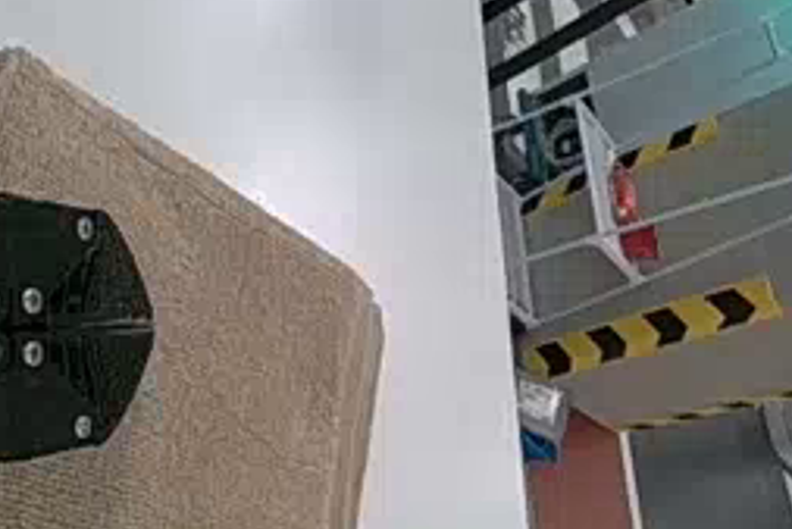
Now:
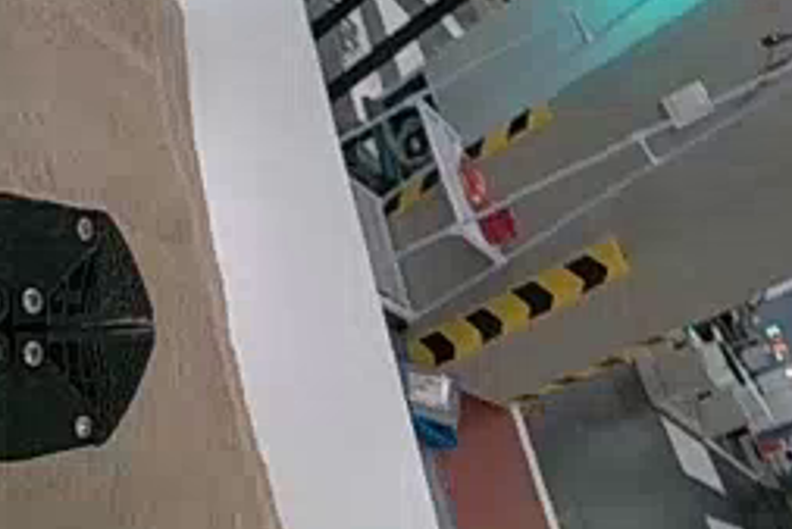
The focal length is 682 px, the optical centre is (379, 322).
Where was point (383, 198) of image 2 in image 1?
[523, 197]
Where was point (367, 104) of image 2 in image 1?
[522, 98]
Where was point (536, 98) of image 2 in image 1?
[706, 112]
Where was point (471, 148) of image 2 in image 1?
[625, 157]
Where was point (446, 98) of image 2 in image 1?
[605, 101]
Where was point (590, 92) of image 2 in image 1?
[769, 113]
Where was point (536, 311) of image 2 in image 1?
[666, 339]
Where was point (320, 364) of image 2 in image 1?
[437, 385]
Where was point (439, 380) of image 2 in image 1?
[550, 392]
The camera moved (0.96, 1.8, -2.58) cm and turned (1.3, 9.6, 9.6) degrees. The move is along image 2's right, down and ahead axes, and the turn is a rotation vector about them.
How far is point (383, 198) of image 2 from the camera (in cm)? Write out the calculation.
In image 1: (523, 197)
Lens distortion: small
Without the rotation = (523, 197) rotated by (-1.3, -9.6, -9.6) degrees = (386, 203)
Shift in y = 203 - 198 = 5 px, too small to triangulate
Depth by eye ~ 269.5 cm
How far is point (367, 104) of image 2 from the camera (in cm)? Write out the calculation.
In image 1: (522, 98)
Lens distortion: small
Without the rotation = (522, 98) rotated by (-1.3, -9.6, -9.6) degrees = (369, 108)
Shift in y = 108 - 104 = 4 px, too small to triangulate
Depth by eye ~ 296.3 cm
